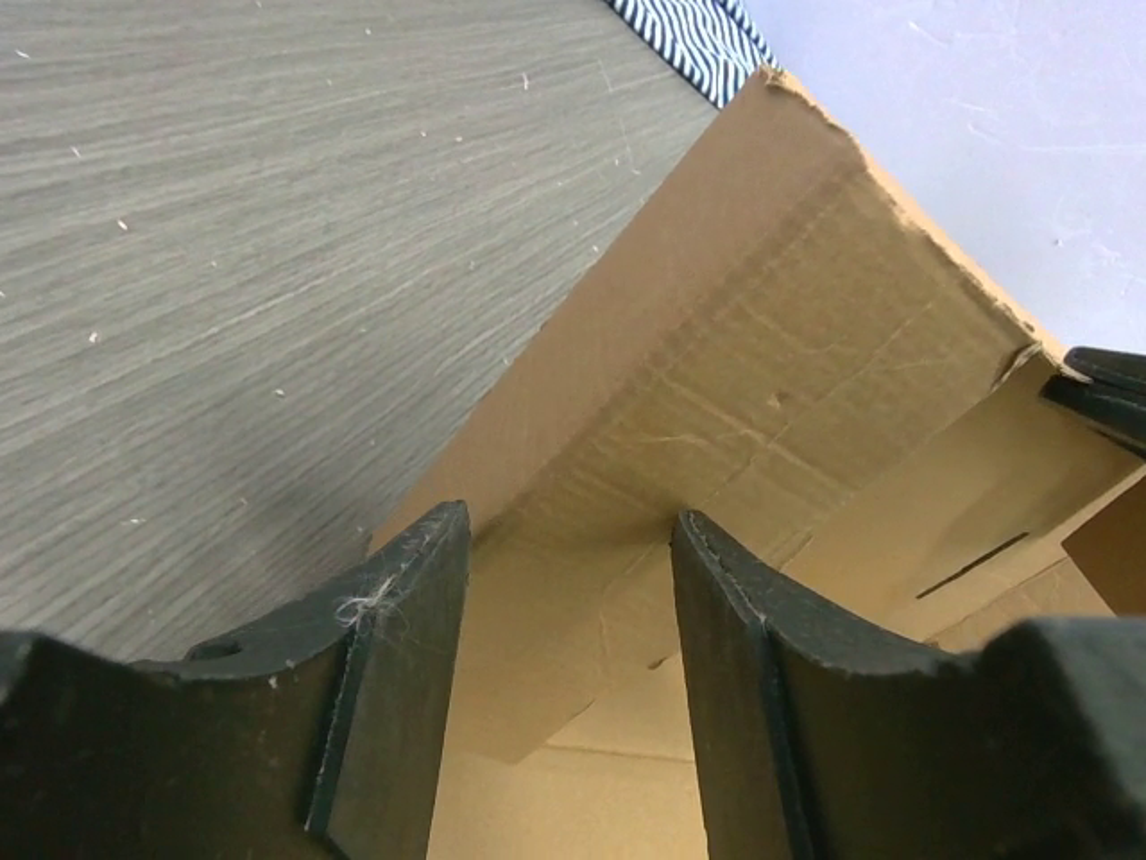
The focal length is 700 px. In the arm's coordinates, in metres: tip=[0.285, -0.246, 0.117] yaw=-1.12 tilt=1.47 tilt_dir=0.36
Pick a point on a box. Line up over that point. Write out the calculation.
Box: at (781, 359)
Going straight down, the gripper lands at: (562, 513)
Error right in the picture ~ 0.006 m
Error up in the picture ~ 0.013 m
Picture right, in the arm's axes = (cos(yaw), sin(yaw)) = (cos(-1.12), sin(-1.12)) = (0.436, -0.900)
Picture up, in the arm's axes = (-sin(yaw), cos(yaw)) = (0.900, 0.436)
Move = error right * picture right + error up * picture up = 0.006 * (0.436, -0.900) + 0.013 * (0.900, 0.436) = (0.014, 0.000) m
New position = tip + move = (0.285, -0.246) + (0.014, 0.000) = (0.299, -0.246) m
Length of the move = sqrt(0.014**2 + 0.000**2) = 0.014 m
Lined up to begin with (within 0.02 m)? 0.014 < 0.02, so yes
